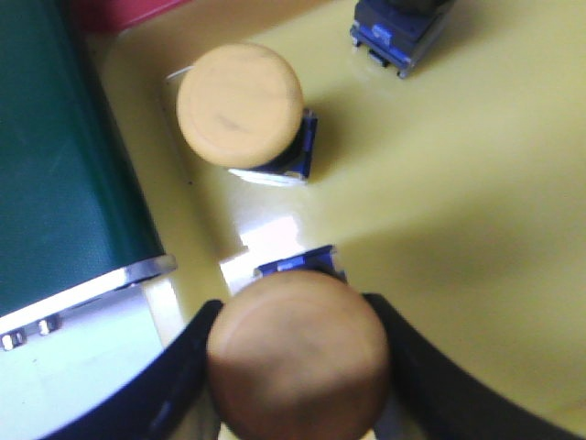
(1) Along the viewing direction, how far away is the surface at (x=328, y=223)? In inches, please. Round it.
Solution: 8 in, roughly.
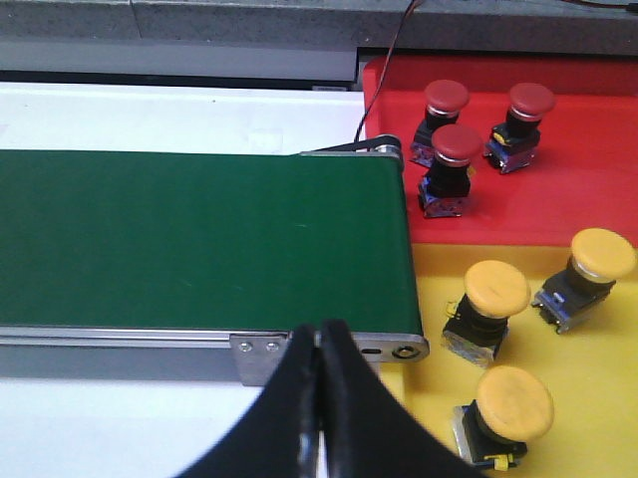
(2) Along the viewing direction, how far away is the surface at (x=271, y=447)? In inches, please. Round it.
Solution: 3 in, roughly.
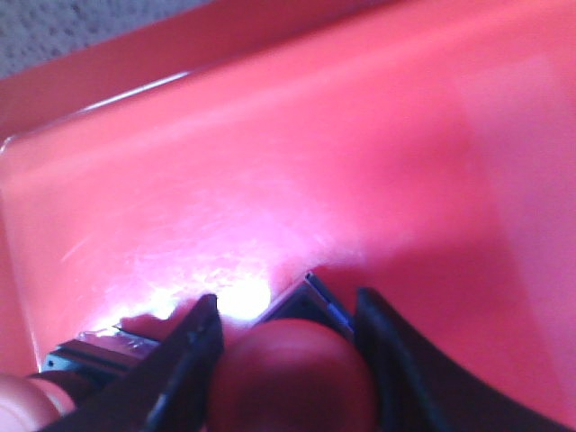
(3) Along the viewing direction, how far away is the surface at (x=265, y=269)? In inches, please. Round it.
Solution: 7 in, roughly.
